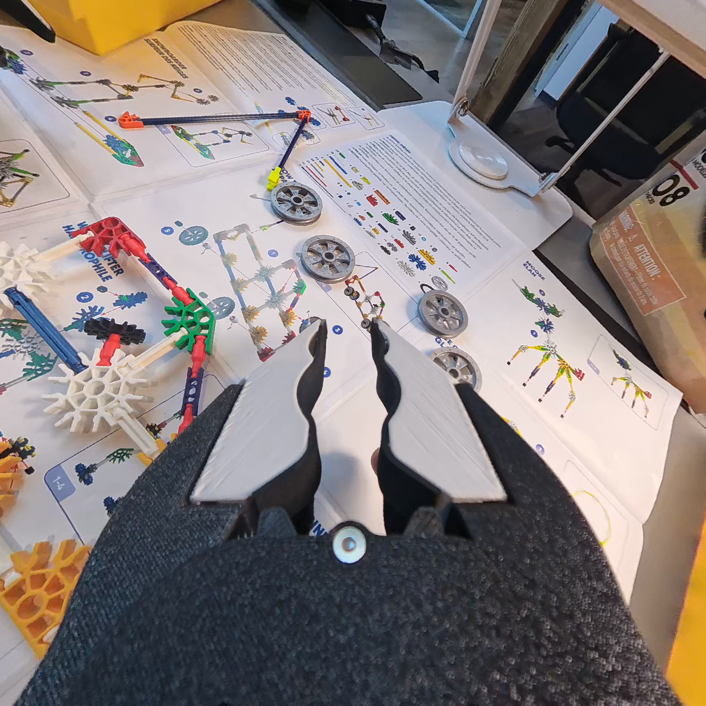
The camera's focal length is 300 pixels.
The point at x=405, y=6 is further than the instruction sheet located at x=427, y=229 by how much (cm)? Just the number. 253.9
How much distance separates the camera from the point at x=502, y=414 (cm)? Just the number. 19.7
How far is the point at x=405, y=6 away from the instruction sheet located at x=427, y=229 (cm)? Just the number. 408.3
